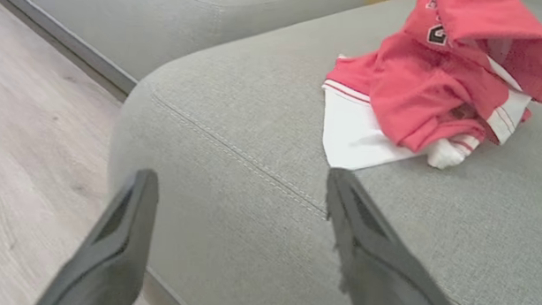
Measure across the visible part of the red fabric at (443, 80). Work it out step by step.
Physical size ≈ 16.5 cm
Edge pixels: (387, 136), (522, 4)
Apparent size = √((522 - 387)² + (136 - 4)²) = 189 px
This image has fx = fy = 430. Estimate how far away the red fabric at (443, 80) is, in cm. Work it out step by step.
Distance = focal length × physical size / apparent size = 430 × 16.5 / 189 = 37.5 cm
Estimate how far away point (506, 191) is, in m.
0.384
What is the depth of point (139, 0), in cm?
86.3
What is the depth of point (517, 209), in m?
0.371
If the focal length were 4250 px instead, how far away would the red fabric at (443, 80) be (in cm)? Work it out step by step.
Distance = focal length × physical size / apparent size = 4250 × 16.5 / 189 = 371.0 cm
